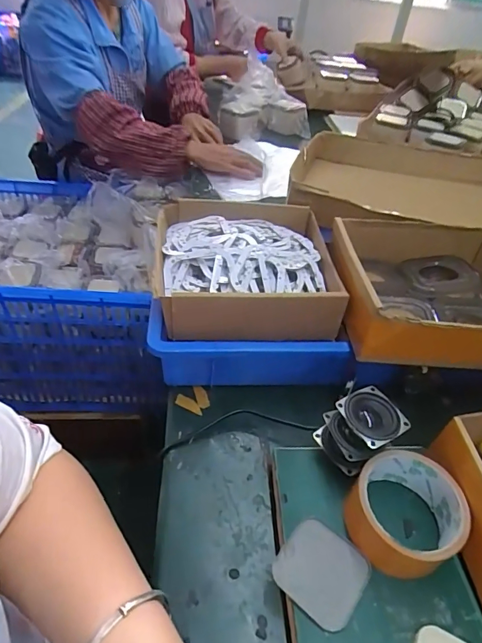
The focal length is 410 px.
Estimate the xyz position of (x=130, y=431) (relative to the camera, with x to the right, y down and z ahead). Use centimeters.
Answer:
(-28.1, 28.1, 105.4)

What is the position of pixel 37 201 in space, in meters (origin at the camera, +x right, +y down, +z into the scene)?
(-0.514, -0.303, 1.043)

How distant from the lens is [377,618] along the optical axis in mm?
312

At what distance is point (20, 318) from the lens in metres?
0.837

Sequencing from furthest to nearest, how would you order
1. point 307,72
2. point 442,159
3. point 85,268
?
point 307,72
point 85,268
point 442,159

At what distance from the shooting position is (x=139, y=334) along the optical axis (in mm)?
904

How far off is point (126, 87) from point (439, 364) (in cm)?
92.2

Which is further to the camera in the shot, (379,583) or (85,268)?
(85,268)

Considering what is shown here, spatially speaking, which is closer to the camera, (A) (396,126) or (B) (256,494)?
(B) (256,494)

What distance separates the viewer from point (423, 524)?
1.197ft

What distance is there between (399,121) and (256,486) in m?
0.995

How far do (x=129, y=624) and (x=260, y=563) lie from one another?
13.9cm

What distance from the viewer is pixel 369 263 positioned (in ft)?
1.886

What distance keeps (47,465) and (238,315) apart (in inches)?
8.82

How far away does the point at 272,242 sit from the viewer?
52.9cm

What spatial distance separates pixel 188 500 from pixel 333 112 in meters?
1.223

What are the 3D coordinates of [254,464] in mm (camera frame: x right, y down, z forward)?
(14, 146, 423)

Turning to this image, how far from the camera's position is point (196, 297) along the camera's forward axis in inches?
16.48

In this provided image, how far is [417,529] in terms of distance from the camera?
0.362 metres

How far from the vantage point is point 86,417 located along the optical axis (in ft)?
3.382

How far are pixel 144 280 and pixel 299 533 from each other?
2.155 feet

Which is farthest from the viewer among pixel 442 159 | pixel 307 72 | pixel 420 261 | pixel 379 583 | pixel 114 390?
pixel 307 72

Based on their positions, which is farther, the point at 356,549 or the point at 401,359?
the point at 401,359
